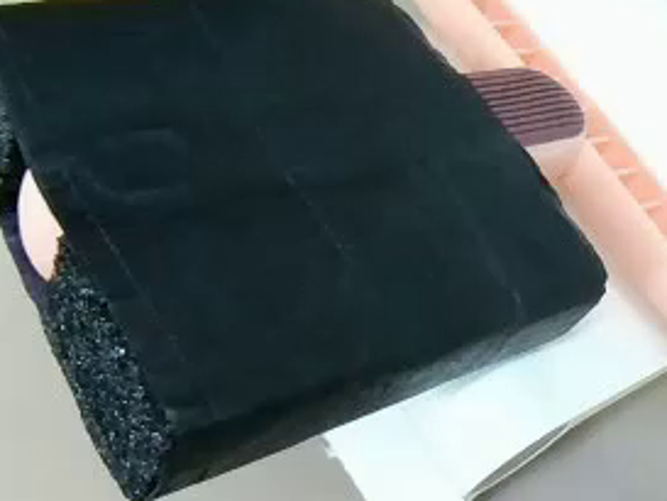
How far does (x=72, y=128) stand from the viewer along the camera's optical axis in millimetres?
117

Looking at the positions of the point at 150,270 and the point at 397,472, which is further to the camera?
the point at 397,472

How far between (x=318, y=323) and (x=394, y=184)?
31 millimetres

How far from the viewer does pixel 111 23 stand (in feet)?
0.433

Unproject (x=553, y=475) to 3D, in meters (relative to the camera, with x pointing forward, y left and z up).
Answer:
(0.228, -0.058, -0.061)

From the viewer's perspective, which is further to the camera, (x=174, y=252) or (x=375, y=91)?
(x=375, y=91)

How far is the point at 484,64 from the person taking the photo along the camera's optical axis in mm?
195

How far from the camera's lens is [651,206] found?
17.2cm

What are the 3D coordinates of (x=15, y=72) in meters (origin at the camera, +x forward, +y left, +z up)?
(0.120, 0.046, 0.025)

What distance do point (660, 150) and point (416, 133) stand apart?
6.5 centimetres

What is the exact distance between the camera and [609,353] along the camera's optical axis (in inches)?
6.77

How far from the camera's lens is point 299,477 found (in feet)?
0.835

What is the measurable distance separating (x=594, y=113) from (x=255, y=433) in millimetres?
114

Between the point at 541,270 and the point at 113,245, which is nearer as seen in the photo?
the point at 113,245

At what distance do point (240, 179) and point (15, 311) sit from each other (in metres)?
0.213

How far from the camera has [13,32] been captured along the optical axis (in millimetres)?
123

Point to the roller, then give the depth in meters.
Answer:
(660, 113), 0.181 meters

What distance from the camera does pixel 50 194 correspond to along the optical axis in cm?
11.0
